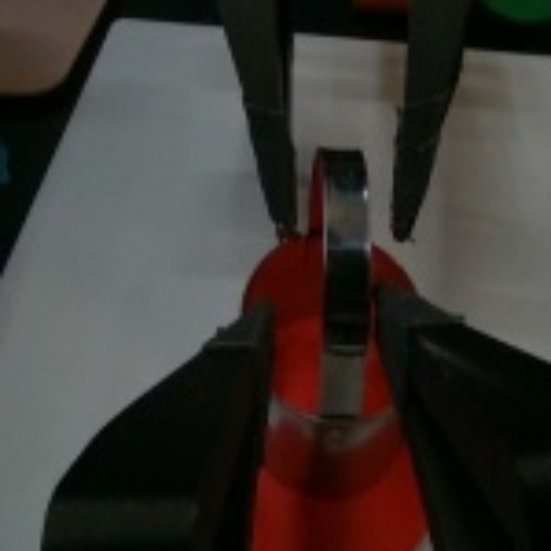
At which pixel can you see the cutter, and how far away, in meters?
(343, 266), 0.132 meters

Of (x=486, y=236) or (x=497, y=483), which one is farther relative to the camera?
(x=486, y=236)

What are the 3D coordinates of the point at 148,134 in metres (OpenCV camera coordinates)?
(-0.061, -0.052, 0.281)

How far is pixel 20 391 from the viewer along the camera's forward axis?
20.7cm

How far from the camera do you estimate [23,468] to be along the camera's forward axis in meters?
0.192

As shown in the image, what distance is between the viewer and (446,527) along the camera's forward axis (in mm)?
109

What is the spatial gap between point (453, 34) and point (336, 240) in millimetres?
75

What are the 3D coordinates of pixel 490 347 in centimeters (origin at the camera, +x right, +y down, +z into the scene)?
(3.9, 1.0, 10.3)

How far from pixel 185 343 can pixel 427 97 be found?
0.109 metres

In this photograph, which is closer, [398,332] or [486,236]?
[398,332]

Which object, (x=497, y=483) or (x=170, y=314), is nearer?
(x=497, y=483)

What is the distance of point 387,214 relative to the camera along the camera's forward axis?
25.1 centimetres

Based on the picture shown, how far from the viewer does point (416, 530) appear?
17.1cm

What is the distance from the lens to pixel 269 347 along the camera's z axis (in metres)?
0.139

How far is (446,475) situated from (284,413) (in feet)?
0.177

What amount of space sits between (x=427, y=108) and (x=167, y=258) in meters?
0.116

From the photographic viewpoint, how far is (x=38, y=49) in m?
0.317

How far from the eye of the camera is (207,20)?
0.337 m
